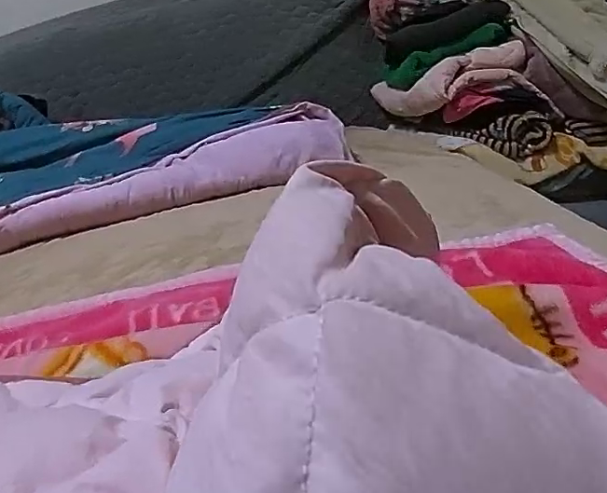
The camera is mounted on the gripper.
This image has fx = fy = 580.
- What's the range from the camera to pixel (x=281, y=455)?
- 6.3 centimetres
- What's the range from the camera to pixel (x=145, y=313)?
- 57.0 centimetres
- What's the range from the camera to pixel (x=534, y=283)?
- 46.8 centimetres
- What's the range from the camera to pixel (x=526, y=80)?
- 147.9 centimetres
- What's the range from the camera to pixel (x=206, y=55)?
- 186.1 centimetres
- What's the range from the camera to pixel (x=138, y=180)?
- 116.2 centimetres
